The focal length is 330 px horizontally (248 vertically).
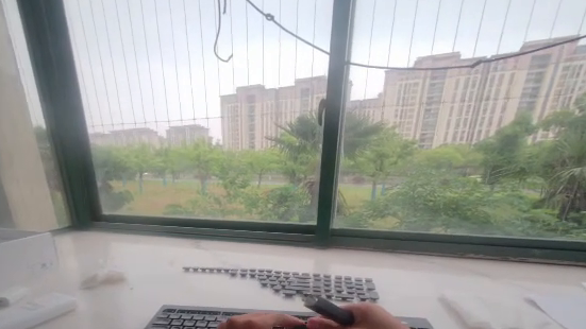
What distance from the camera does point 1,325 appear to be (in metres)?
0.387

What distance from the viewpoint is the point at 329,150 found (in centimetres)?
98.0

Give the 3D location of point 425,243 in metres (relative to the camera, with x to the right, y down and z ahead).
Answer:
(0.375, 0.290, 0.941)

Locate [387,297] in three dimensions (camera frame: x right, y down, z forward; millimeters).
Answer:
(185, 325, 587)

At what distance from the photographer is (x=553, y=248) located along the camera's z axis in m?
0.924

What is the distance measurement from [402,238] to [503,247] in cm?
25.7

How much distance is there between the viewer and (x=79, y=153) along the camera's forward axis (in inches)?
46.52

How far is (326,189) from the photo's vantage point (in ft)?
3.188

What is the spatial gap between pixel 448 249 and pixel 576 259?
0.293 m

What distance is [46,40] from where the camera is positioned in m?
1.136

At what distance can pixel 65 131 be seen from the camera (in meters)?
1.179

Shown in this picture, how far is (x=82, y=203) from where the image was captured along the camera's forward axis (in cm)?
118.6

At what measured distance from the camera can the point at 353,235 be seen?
0.958 metres

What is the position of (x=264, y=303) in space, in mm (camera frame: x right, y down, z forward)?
(-46, 325, 535)
